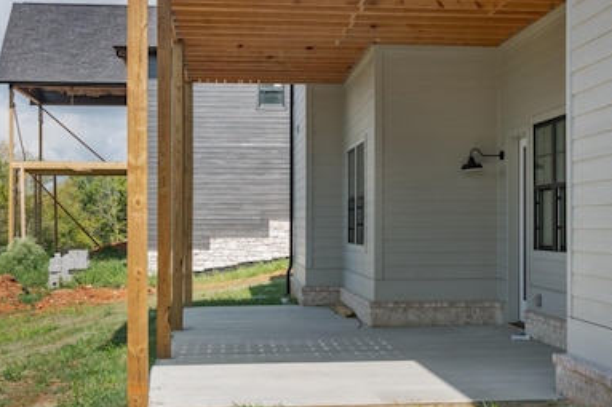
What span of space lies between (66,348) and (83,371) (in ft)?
5.95

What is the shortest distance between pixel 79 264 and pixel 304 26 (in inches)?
456

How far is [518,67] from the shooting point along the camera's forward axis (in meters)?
10.2

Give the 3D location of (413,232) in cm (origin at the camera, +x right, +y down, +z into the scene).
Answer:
(131, 35, 1094)

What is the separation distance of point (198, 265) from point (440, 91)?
42.5 feet

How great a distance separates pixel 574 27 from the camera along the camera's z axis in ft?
21.1

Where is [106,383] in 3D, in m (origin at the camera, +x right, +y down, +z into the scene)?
(-1.56, 1.41, 7.12)

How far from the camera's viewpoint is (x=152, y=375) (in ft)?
24.6

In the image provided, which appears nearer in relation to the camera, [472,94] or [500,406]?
[500,406]

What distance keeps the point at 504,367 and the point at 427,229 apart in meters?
3.48

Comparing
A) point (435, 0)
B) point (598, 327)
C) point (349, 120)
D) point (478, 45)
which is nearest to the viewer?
point (598, 327)

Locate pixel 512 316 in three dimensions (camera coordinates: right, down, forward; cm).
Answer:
(243, 134, 1053)

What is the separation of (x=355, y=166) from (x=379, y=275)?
2390mm

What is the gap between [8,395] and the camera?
7.18 meters

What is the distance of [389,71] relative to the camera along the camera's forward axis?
35.7ft

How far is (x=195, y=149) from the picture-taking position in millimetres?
22732

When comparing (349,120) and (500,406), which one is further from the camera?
(349,120)

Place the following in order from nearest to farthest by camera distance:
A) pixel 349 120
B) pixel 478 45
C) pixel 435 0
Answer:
pixel 435 0 → pixel 478 45 → pixel 349 120

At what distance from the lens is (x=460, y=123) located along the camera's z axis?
35.8 feet

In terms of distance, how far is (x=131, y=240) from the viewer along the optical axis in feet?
20.3

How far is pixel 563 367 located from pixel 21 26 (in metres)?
22.7

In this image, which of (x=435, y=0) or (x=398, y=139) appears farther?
(x=398, y=139)

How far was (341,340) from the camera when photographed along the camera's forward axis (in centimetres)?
969
